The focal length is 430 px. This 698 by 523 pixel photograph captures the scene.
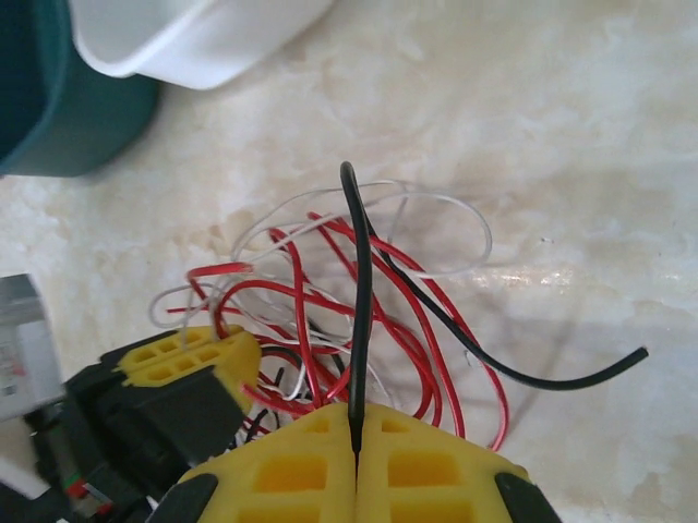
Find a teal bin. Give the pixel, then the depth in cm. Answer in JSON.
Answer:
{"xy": [55, 120], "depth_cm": 24.5}

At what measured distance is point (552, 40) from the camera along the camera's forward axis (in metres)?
0.172

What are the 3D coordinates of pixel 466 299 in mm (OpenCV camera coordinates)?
(52, 15, 192)

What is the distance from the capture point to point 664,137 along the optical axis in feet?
0.506

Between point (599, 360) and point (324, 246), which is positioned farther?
point (324, 246)

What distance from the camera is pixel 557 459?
0.570 ft

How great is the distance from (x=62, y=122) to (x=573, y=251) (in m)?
0.281

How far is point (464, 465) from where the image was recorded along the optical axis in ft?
0.216

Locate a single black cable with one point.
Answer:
[362, 294]

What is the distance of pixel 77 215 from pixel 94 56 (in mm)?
176

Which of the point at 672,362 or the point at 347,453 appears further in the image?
the point at 672,362

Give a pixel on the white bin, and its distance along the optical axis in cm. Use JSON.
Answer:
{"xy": [207, 49], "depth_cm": 21.3}

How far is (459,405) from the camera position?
19.4 centimetres

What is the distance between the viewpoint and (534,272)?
0.178 metres

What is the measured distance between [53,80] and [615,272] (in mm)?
435

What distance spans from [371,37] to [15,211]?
39.8cm

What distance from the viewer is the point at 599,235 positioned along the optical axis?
6.50 inches

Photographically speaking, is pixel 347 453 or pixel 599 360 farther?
pixel 599 360

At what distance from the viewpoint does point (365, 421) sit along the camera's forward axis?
81 mm

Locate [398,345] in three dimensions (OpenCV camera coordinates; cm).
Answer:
(2.4, 3.9, 20.9)
